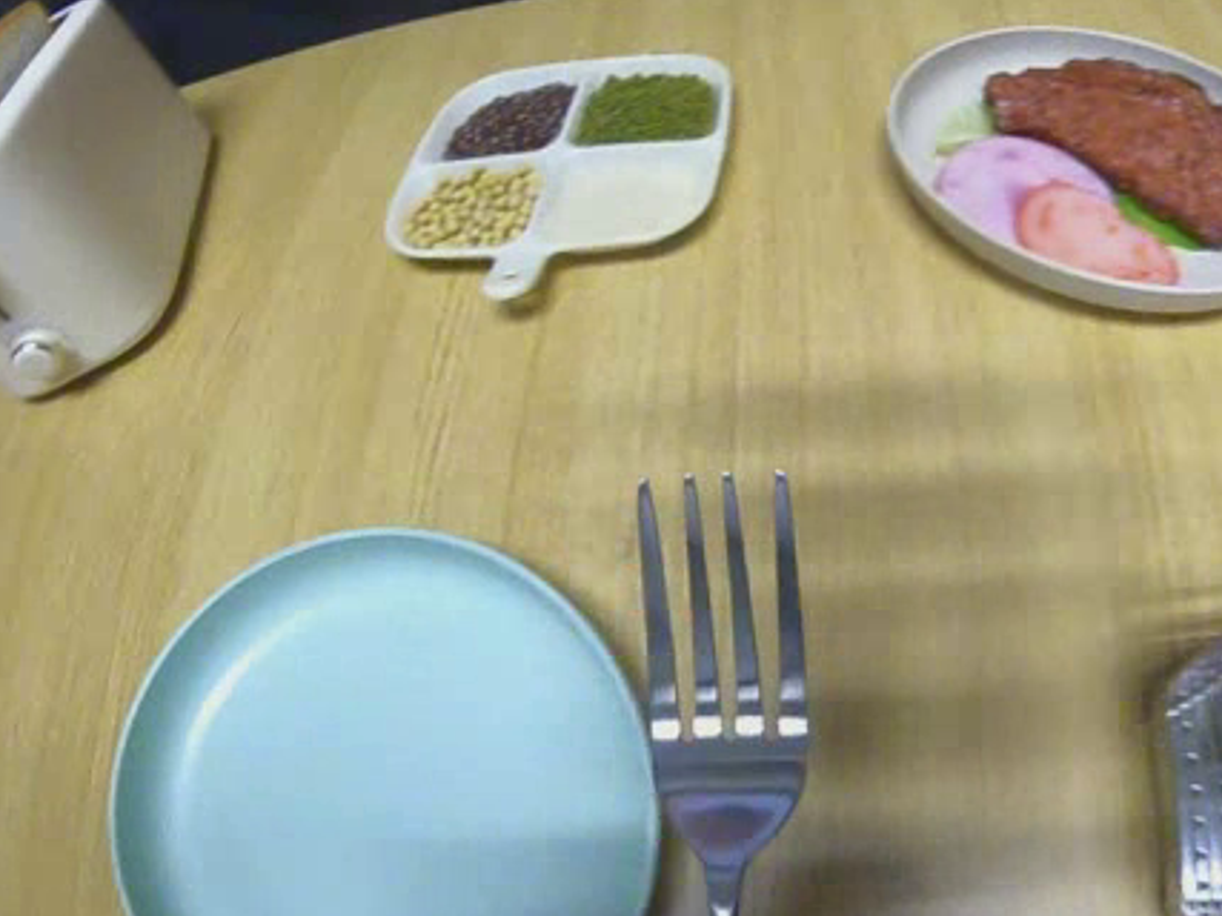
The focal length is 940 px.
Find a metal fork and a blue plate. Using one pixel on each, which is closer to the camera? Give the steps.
Metal fork: at (725, 737), depth ~ 14.8 cm
Blue plate: at (382, 774), depth ~ 29.2 cm
Depths: 14.8 < 29.2
Answer: metal fork
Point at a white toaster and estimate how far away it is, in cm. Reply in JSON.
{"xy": [12, 236], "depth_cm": 30.5}
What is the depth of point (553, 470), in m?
0.344
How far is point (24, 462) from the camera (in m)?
0.397
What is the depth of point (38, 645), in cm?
34.5
